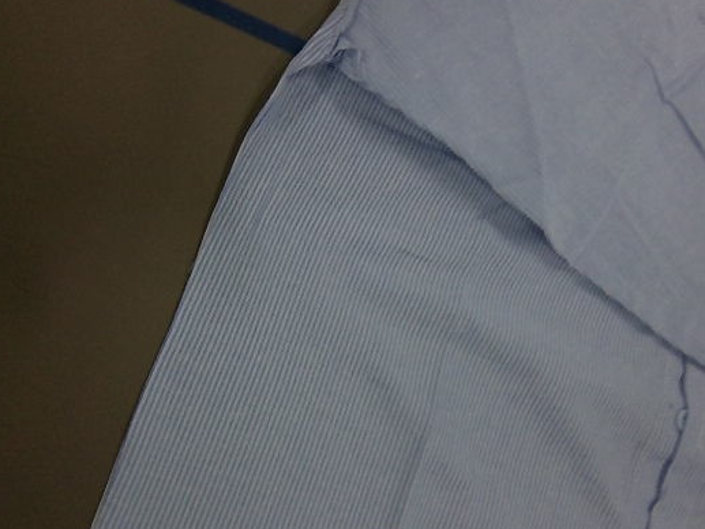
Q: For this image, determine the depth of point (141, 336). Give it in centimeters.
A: 25.9 centimeters
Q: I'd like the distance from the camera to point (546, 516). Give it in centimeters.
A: 29.2 centimeters
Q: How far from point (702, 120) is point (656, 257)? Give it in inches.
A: 3.1 inches
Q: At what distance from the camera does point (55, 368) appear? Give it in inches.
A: 9.8 inches
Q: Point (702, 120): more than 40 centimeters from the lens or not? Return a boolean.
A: false
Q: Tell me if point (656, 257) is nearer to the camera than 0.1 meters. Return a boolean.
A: false
